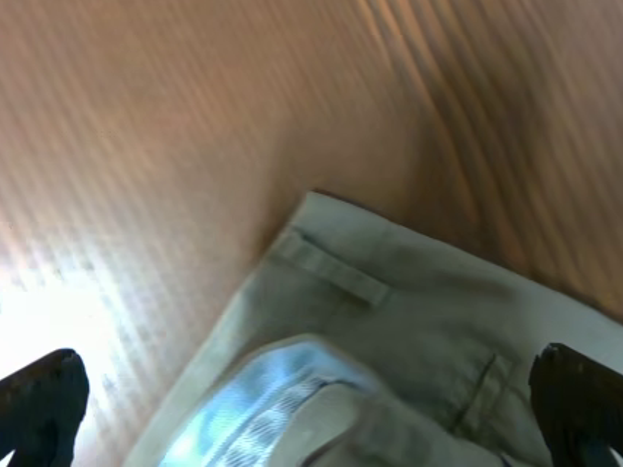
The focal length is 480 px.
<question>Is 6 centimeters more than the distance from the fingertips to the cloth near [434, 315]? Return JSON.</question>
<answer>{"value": false}</answer>
